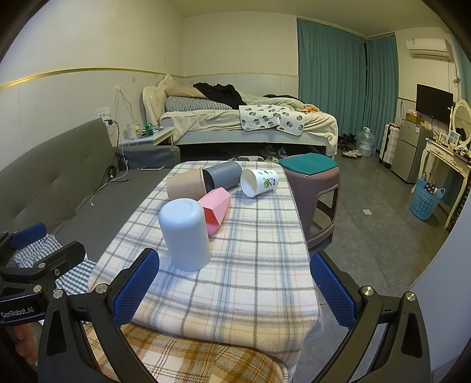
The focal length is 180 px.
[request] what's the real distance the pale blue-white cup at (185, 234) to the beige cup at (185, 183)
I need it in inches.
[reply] Straight line: 7 in.
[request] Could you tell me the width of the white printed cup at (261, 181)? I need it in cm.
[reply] About 6 cm across.
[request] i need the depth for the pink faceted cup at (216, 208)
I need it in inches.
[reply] About 13 in from the camera.
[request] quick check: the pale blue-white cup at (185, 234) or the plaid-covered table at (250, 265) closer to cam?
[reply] Closer: the pale blue-white cup
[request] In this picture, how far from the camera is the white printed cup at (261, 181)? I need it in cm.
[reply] Close to 43 cm.
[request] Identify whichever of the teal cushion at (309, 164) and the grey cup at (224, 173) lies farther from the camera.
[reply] Farther: the teal cushion
